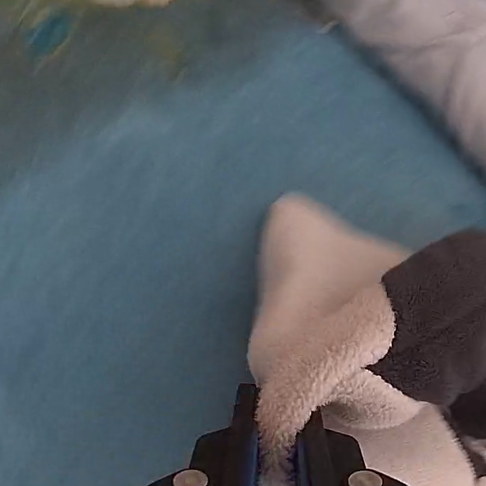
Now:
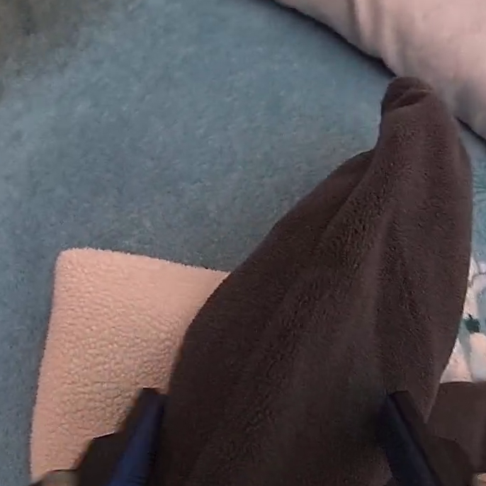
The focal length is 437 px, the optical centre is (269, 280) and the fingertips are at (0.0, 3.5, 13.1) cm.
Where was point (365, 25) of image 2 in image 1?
[454, 115]
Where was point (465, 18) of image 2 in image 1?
out of view
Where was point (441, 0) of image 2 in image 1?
out of view
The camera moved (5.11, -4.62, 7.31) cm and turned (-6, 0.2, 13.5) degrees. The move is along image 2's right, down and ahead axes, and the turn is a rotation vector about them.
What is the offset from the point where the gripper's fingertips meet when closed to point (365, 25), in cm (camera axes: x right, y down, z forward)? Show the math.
Same point in image 1: (454, 115)
Lens distortion: too large to triangulate
Depth: about 21.3 cm
Right of the camera: about 5.5 cm
Down from the camera: about -14.5 cm
Offset = (right, down, depth) - fingertips = (5.5, -14.5, 21.3) - (0.0, 3.5, 13.1) = (5.5, -18.0, 8.2) cm
Between the fingers? no
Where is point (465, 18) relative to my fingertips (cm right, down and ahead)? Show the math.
Same point in image 1: out of view, so can't triangulate
Depth: about 21.7 cm
Right of the camera: about 12.2 cm
Down from the camera: about -16.4 cm
Offset = (right, down, depth) - fingertips = (12.2, -16.4, 21.7) - (0.0, 3.5, 13.1) = (12.2, -19.9, 8.6) cm
Between the fingers? no
